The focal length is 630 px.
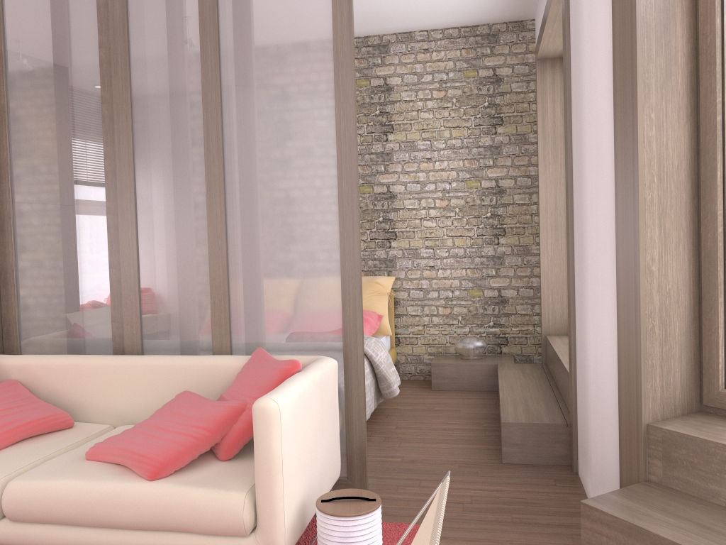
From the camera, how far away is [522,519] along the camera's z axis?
2855mm

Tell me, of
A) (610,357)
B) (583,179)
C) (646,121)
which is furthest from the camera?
(583,179)

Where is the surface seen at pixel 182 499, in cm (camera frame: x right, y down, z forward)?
(-63, 79, 219)

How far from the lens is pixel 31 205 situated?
11.7 ft

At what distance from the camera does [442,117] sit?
5.79 metres

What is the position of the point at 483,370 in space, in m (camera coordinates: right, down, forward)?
(1.03, 0.84, 5.38)

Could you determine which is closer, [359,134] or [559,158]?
[559,158]

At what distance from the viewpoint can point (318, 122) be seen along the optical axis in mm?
3120

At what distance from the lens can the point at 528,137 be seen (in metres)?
5.64

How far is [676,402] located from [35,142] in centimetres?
355

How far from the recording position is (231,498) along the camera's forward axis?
7.08ft

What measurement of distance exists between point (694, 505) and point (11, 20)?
13.6ft

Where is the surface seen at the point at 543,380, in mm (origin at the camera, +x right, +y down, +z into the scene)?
(1334, 794, 4650)

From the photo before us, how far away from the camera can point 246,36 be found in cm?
317

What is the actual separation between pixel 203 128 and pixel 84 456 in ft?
5.44

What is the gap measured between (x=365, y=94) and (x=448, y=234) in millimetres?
1536

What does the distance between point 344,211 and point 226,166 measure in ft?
2.20

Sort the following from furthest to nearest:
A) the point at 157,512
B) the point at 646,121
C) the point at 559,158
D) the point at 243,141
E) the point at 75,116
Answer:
the point at 559,158 → the point at 75,116 → the point at 243,141 → the point at 646,121 → the point at 157,512

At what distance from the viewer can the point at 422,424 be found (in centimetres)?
445

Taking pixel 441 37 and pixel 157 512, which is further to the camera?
pixel 441 37

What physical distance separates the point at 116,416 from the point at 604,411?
7.65ft

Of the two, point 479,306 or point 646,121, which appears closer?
point 646,121

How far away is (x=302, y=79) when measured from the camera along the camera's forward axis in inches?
123
